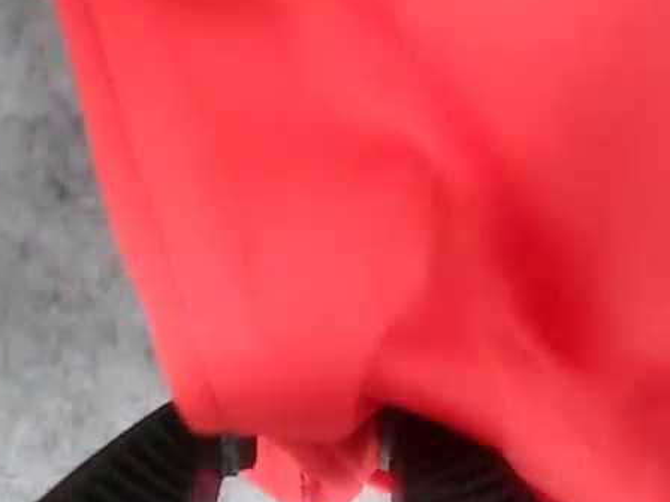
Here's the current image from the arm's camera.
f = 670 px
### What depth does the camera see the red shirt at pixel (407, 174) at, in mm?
100

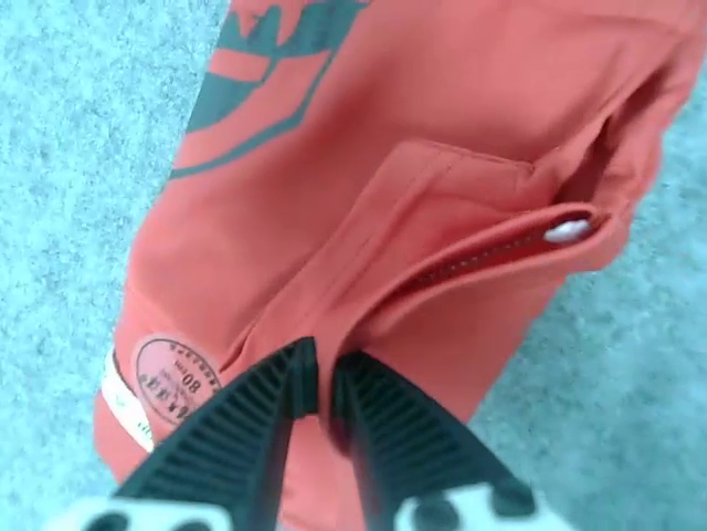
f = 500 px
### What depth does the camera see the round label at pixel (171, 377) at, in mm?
161

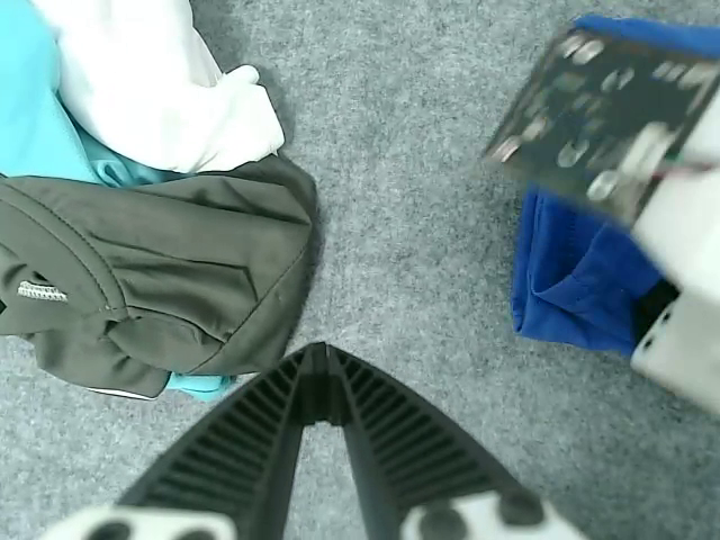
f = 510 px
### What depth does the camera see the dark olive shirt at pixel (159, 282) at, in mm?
220

